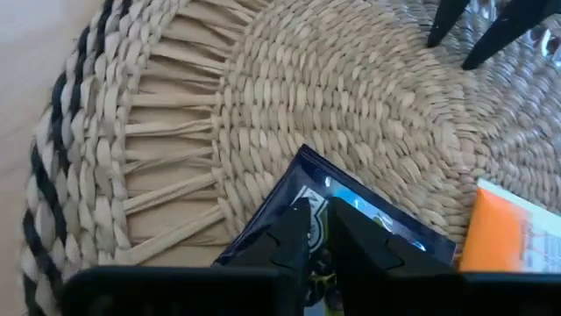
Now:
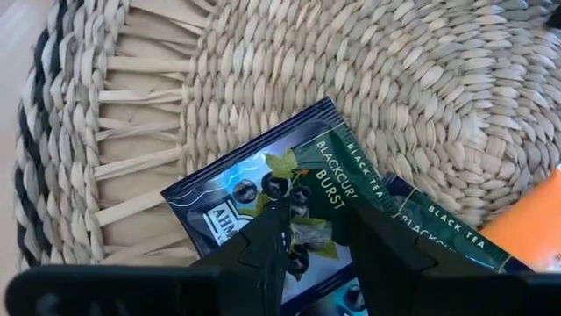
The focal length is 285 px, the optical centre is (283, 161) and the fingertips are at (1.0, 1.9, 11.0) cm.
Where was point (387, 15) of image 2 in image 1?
[365, 59]
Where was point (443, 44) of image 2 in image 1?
[407, 77]
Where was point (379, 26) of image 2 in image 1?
[361, 67]
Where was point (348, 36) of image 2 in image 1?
[342, 73]
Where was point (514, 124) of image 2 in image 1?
[473, 128]
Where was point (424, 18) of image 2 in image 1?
[390, 61]
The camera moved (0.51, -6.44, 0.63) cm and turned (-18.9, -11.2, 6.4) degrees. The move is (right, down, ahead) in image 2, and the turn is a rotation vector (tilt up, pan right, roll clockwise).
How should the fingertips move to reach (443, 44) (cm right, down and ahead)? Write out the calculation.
In image 1: (407, 77)
Lens distortion: small
Corrected for the turn = (407, 77) rotated by (18.9, 11.2, -6.4) degrees = (495, -85)
Parallax in y = -85 - 44 = -129 px
Pixels from centre = -85 - 161 = -246 px
Depth = (focal length · move down - pixels from centre · move ahead) / parallax = (285 · (-6.44) - (-246) · 0.63) / (-129) = (-1835.4 - (-154.98)) / (-129) = -1680.42 / (-129) = 13.0 cm
Right of the camera = (x - centre x) · depth / focal length = (443 - 283) · 13.0 / 285 = 7.3 cm
Down from the camera = (y - centre y) · depth / focal length = (44 - 161) · 13.0 / 285 = -5.3 cm
Offset = (right, down, depth) - fingertips = (7.3, -5.3, 13.0) - (1.0, 1.9, 11.0) = (6.3, -7.2, 2.0) cm
Would the fingertips close on that exact spot? no
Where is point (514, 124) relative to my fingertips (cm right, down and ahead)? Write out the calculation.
In image 1: (473, 128)
Lens distortion: small
Corrected for the turn = (473, 128) rotated by (18.9, 11.2, -6.4) degrees = (588, -25)
Parallax in y = -25 - 124 = -149 px
Pixels from centre = -25 - 161 = -186 px
Depth = (focal length · move down - pixels from centre · move ahead) / parallax = (285 · (-6.44) - (-186) · 0.63) / (-149) = (-1835.4 - (-117.18)) / (-149) = -1718.22 / (-149) = 11.5 cm
Right of the camera ≈ 9.5 cm
Down from the camera ≈ -1.5 cm
Offset = (right, down, depth) - fingertips = (9.5, -1.5, 11.5) - (1.0, 1.9, 11.0) = (8.5, -3.4, 0.5) cm
Would the fingertips close on that exact spot? no
